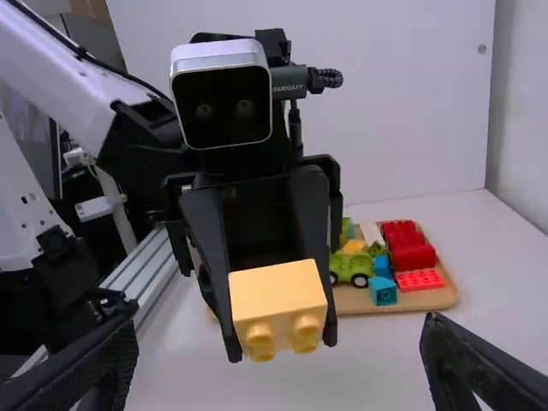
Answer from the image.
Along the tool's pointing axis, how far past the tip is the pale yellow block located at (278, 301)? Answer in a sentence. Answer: The forward offset of the pale yellow block located at (278, 301) from the gripper's fingertips along the gripper's pointing direction is 0.6 in.
